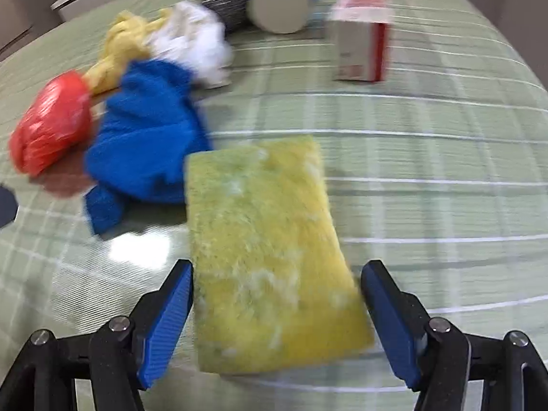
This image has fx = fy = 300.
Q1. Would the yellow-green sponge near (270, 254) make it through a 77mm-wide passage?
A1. yes

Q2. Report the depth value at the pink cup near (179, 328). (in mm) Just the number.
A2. not in frame

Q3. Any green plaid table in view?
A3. yes

